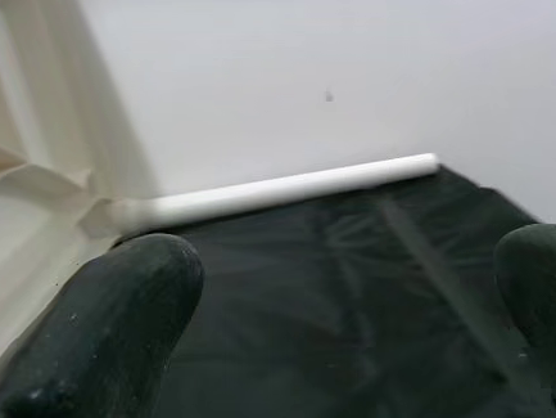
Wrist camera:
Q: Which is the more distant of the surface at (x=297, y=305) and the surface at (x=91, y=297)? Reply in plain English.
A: I'd go with the surface at (x=297, y=305).
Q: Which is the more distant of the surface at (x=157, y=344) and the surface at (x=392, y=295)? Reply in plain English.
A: I'd go with the surface at (x=392, y=295).
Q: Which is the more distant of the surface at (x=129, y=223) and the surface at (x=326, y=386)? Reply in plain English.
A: I'd go with the surface at (x=129, y=223).
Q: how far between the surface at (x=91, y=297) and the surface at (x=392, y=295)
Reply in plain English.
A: 0.327 metres
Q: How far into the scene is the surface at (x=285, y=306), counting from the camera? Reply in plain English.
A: About 0.388 metres.
